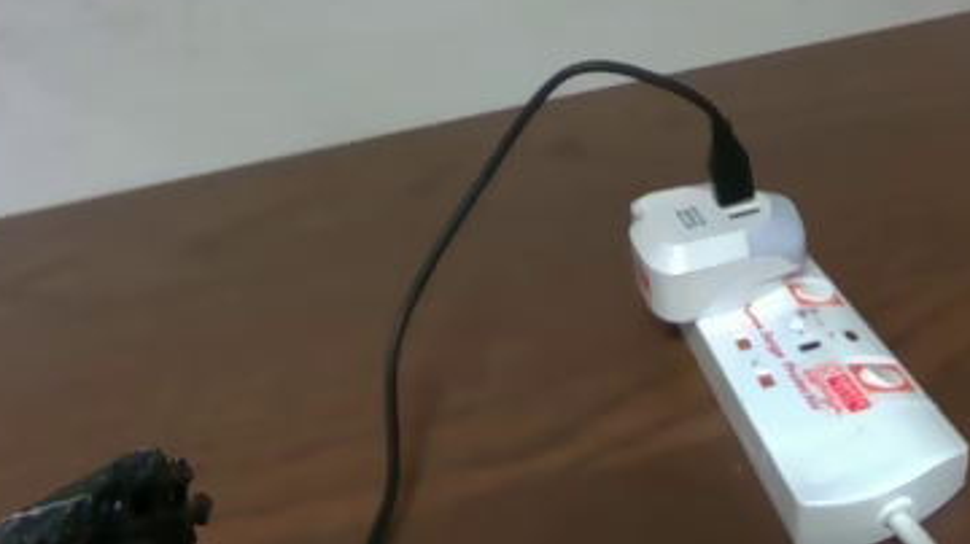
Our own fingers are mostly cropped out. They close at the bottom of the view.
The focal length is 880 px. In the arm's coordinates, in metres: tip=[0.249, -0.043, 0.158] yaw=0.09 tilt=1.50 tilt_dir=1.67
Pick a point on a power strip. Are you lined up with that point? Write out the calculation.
Power strip: pixel (828, 397)
Spot straight below the gripper: below the image
Gap right in the image ≈ 0.056 m
Gap up in the image ≈ 0.168 m
Image right, in the arm's axes = (cos(yaw), sin(yaw)) = (cos(0.09), sin(0.09)) = (0.996, 0.090)
Image up, in the arm's axes = (-sin(yaw), cos(yaw)) = (-0.090, 0.996)
Move = gap right * image right + gap up * image up = 0.056 * (0.996, 0.090) + 0.168 * (-0.090, 0.996) = (0.041, 0.172) m
Target = tip + move = (0.249, -0.043) + (0.041, 0.172) = (0.290, 0.129) m
Length of the move = sqrt(0.041^2 + 0.172^2) = 0.177 m
Lined up (within 0.02 m)? 0.177 >= 0.02, so no
